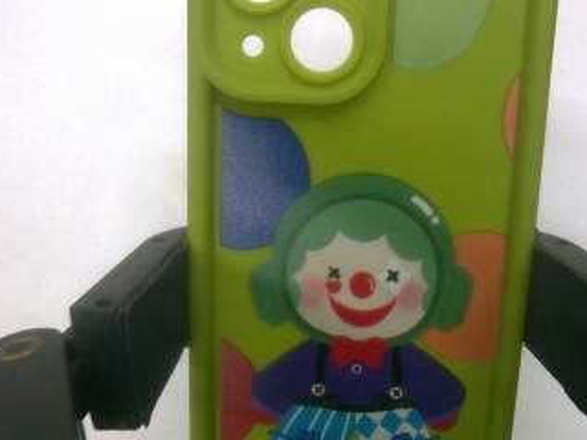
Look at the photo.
**Question:** Which is at less depth: the spot at (431, 79) or the spot at (565, 66)?
A: the spot at (565, 66) B: the spot at (431, 79)
**Answer:** B

**Question:** Which is at less depth: the spot at (266, 338) or the spot at (529, 411)?
A: the spot at (529, 411) B: the spot at (266, 338)
**Answer:** B

**Question:** Which is at less depth: the spot at (509, 235) or the spot at (57, 180)?
A: the spot at (57, 180) B: the spot at (509, 235)
**Answer:** B

